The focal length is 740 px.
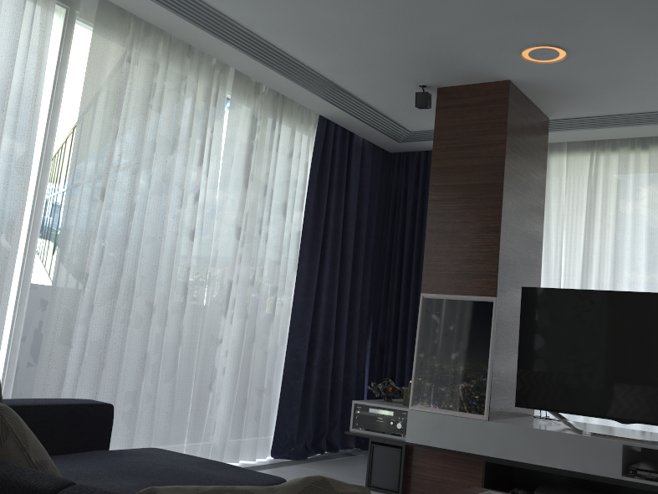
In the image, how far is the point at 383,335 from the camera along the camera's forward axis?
634cm

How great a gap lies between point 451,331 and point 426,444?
2.19ft

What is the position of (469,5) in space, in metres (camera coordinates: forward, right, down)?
(3.57, 0.69, -1.19)

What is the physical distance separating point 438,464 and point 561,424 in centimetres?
79

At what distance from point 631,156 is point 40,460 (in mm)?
5050

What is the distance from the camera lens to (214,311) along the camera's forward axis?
482 cm

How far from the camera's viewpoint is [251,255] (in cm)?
507

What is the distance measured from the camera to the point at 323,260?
5.76 metres

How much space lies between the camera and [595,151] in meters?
5.64

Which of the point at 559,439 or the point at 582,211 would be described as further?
the point at 582,211

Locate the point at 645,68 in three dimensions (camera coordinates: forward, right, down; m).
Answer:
(4.09, 1.80, -1.01)

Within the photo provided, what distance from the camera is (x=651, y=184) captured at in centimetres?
533

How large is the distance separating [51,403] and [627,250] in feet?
13.5

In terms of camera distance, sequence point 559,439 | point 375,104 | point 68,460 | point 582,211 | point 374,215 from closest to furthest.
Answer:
point 68,460
point 559,439
point 375,104
point 582,211
point 374,215

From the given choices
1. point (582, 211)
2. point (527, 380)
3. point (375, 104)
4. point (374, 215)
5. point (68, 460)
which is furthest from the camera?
point (374, 215)

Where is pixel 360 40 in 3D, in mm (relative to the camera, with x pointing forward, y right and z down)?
(4143, 180, -1172)

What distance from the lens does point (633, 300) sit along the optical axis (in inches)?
159

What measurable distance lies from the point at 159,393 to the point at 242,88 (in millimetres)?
2040

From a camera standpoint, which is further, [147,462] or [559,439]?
[559,439]

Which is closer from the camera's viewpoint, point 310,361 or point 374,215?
point 310,361

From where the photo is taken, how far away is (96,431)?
10.9 ft

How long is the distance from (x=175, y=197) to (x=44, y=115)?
91 cm

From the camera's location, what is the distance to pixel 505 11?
3587mm
